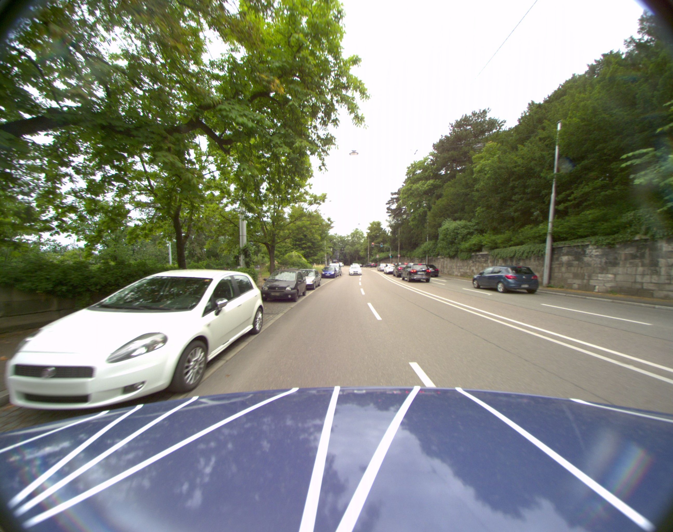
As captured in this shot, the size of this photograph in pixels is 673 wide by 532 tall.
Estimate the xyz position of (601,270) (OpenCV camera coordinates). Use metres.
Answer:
(12.27, 0.08, 10.98)

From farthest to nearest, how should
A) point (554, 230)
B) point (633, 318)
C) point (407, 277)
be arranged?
point (407, 277)
point (554, 230)
point (633, 318)

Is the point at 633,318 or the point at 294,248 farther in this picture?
the point at 294,248

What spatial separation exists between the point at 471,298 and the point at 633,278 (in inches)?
238

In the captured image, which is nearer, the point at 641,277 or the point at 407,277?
the point at 641,277

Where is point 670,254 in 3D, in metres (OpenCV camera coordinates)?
(12.18, -0.51, 8.66)

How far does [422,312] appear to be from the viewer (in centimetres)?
816

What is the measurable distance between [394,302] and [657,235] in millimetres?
9983

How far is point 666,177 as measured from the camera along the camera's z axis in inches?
319

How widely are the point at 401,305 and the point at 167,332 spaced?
27.2 ft

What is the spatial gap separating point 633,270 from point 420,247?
117 feet

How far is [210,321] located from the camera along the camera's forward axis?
3528 mm

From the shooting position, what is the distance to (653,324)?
6.27 metres

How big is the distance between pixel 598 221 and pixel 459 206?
58.3ft

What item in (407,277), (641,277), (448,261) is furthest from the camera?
(448,261)

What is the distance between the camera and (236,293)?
4667 mm

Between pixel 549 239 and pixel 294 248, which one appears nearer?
pixel 549 239

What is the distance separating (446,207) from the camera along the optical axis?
3190cm

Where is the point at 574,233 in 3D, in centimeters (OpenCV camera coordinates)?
(1226, -183, 1224)

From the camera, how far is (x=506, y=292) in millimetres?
12466

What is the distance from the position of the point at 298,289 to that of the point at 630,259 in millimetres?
14113

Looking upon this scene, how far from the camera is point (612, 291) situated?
10.5 metres

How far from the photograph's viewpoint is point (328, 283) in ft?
74.1
